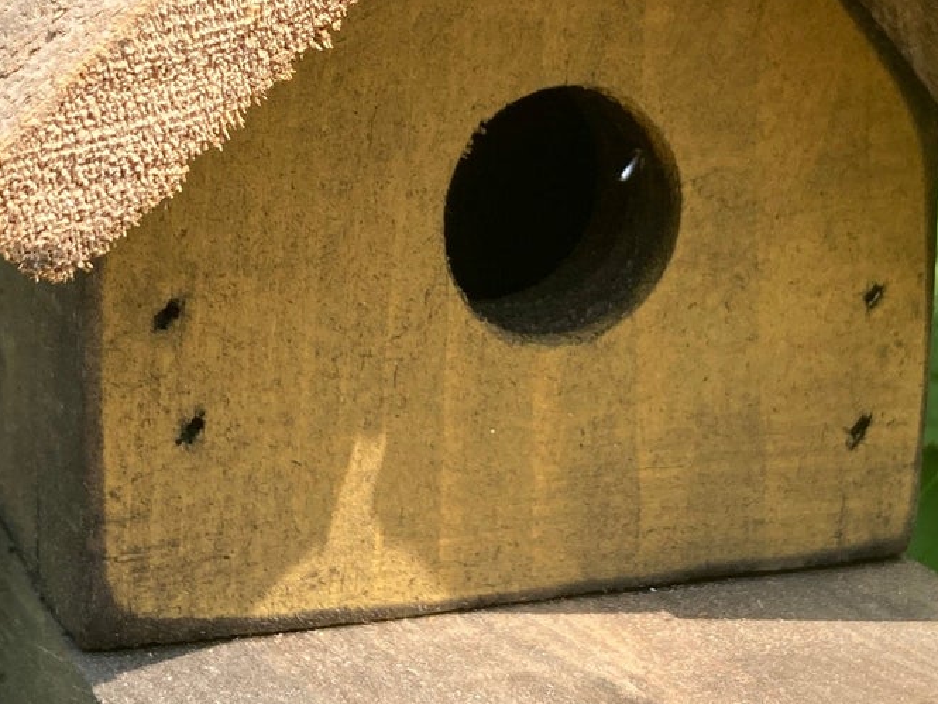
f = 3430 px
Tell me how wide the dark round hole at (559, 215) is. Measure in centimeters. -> Looks like 3.2 centimeters.
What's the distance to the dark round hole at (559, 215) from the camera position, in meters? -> Somewhere near 0.496 meters.
